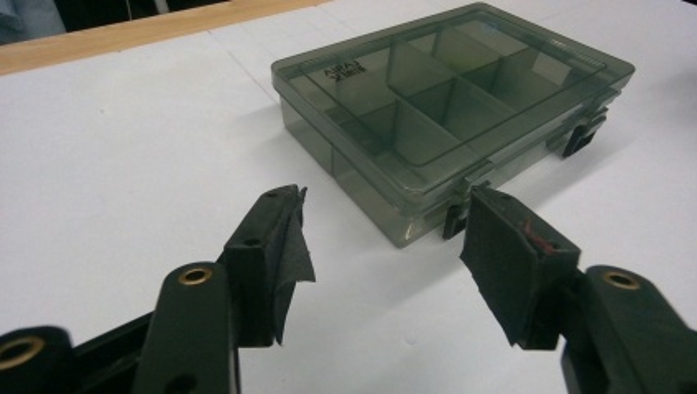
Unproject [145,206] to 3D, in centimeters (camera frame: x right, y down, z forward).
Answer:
(-11.7, 0.5, 20.5)

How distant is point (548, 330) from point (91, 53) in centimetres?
43.2

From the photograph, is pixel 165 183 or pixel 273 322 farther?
pixel 165 183

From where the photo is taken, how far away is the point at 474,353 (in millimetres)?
162

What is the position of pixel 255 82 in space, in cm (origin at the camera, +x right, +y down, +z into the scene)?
(-7.5, -9.3, 28.8)

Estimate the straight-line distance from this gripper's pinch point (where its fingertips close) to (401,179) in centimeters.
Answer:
5.2

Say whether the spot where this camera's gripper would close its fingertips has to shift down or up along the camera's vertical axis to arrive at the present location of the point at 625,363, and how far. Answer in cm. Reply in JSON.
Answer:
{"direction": "down", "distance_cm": 2.2}

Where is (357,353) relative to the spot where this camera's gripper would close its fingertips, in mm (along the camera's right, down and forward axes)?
(-6, 68, 48)

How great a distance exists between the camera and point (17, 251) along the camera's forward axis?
18.5 centimetres

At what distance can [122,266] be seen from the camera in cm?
18.1

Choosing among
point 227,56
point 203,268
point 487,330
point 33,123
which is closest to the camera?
point 203,268

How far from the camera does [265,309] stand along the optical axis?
0.076 m

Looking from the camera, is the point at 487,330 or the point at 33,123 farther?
the point at 33,123

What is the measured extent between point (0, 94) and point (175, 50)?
128 mm

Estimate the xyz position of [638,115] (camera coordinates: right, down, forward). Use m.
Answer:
(0.231, -0.065, 0.282)

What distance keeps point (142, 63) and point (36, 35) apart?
2.608ft

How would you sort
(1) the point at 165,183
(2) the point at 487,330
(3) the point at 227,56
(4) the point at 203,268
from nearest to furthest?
(4) the point at 203,268
(2) the point at 487,330
(1) the point at 165,183
(3) the point at 227,56

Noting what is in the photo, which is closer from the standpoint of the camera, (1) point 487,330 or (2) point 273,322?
(2) point 273,322

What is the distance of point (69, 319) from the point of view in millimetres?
164

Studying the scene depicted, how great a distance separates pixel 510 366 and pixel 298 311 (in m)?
0.099

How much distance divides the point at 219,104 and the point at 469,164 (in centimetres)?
19.1

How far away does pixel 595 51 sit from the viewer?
24.4 cm

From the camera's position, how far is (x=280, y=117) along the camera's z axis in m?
0.261

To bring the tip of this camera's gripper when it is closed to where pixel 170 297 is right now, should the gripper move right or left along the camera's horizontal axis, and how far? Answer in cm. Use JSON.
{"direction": "left", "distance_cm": 4.2}

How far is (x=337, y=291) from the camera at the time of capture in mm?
177

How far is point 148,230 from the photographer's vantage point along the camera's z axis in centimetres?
19.4

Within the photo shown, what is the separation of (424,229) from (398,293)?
0.037m
